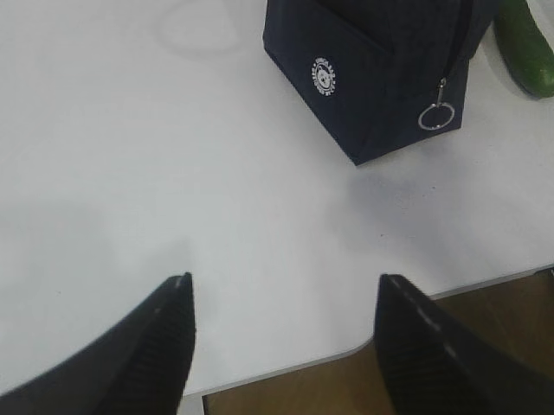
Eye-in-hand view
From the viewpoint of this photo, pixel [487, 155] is 41.4 cm away.
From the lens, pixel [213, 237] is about 38.6 cm away.
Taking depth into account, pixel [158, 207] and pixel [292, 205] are 12.7 cm apart.
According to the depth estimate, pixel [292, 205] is 39.8 cm from the camera.
